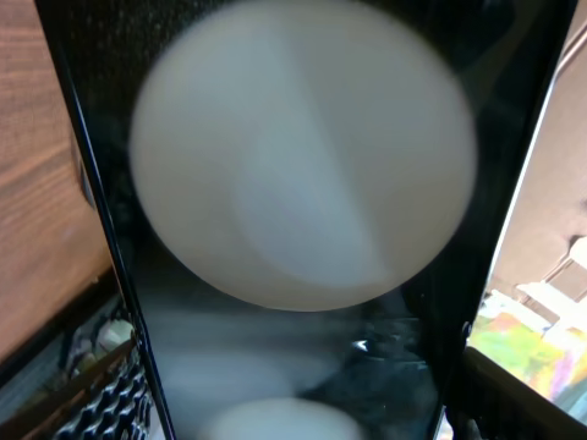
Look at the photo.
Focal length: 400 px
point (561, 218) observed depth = 84 cm
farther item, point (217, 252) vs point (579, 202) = Point (579, 202)
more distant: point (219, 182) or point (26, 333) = Point (26, 333)
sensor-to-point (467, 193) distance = 7 cm
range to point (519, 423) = 6 cm
